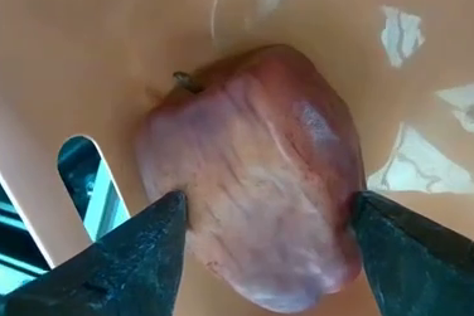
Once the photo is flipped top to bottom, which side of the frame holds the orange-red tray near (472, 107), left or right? right
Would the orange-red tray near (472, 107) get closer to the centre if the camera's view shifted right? yes
